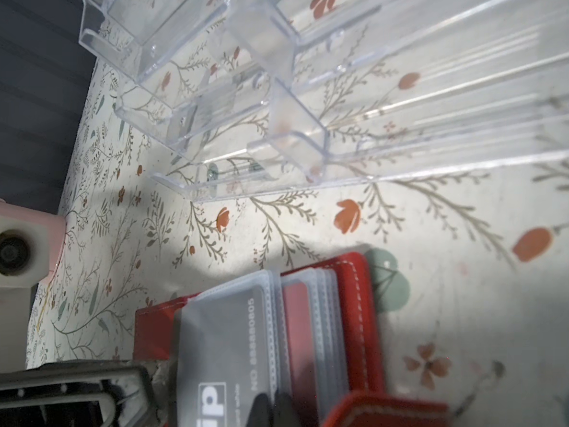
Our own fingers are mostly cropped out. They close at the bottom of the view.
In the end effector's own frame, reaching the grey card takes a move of 1.9 cm left, 0.3 cm up and 1.5 cm forward.
